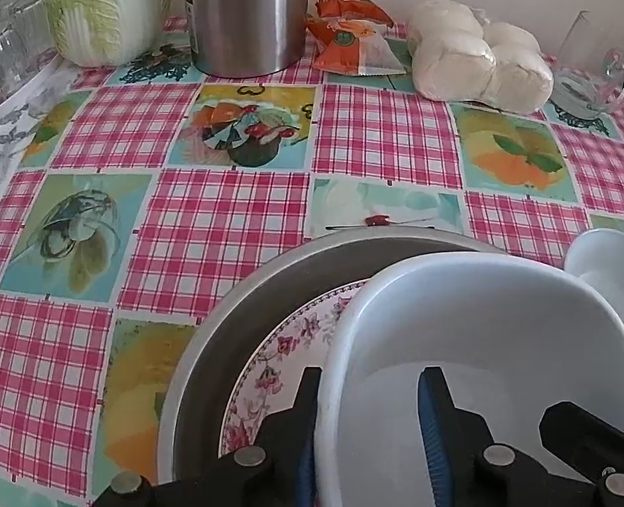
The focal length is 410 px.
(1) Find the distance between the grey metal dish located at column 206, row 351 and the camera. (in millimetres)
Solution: That's 174 millimeters.
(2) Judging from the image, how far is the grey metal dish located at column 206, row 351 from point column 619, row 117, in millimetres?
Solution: 550 millimeters or so.
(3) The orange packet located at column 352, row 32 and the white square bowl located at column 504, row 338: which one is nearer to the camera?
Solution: The white square bowl is nearer the lens.
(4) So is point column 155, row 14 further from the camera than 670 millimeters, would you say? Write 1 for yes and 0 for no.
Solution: 0
